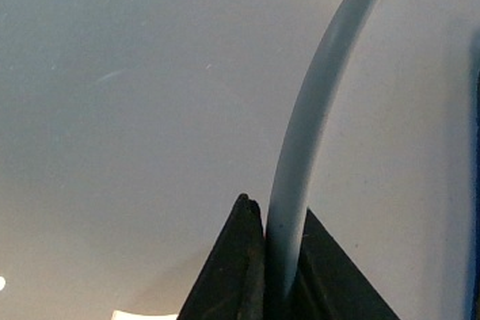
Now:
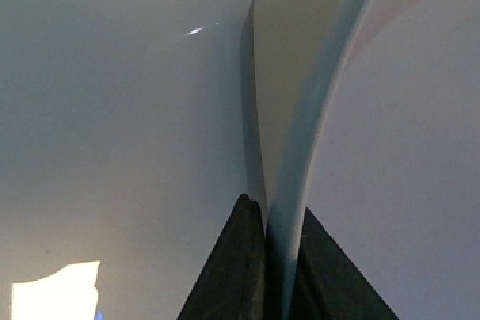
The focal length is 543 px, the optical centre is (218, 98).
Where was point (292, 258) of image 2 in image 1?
on the gripper
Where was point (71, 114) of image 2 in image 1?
out of view
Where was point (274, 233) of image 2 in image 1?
on the gripper
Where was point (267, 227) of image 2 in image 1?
on the gripper
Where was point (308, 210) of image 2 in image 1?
on the gripper
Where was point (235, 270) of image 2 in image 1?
on the gripper
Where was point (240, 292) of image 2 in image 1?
on the gripper
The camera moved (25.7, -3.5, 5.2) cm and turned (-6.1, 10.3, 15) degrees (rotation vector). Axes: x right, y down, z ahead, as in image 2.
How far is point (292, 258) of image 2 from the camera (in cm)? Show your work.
Match in image 1: it moves with the camera, so can't triangulate
Depth ≈ 8.1 cm
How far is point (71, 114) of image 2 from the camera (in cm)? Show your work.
Match in image 1: out of view, so can't triangulate
Depth ≈ 36.8 cm
